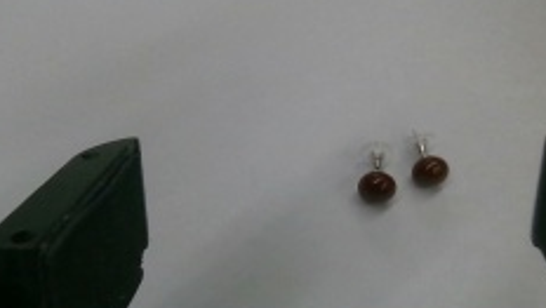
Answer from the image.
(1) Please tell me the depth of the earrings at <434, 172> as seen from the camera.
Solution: 156 millimetres
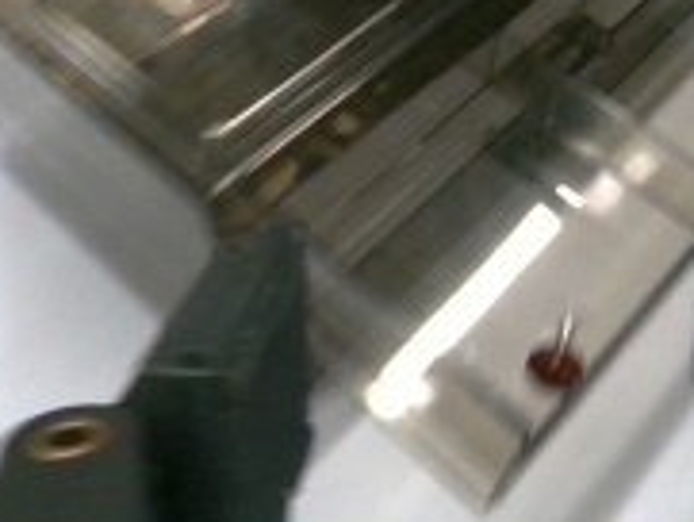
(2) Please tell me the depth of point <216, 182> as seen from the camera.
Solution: 145 millimetres
